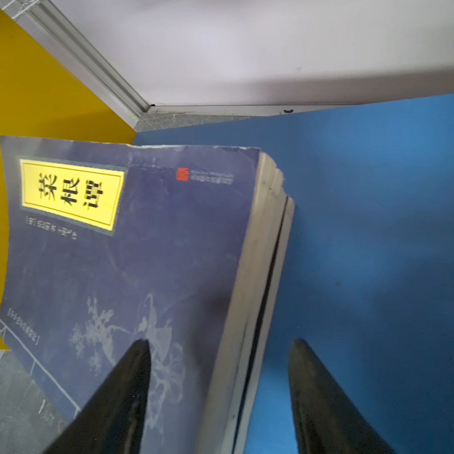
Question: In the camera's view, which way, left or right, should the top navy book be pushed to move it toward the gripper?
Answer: right

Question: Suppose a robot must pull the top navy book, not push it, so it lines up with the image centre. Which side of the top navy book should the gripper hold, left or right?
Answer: right

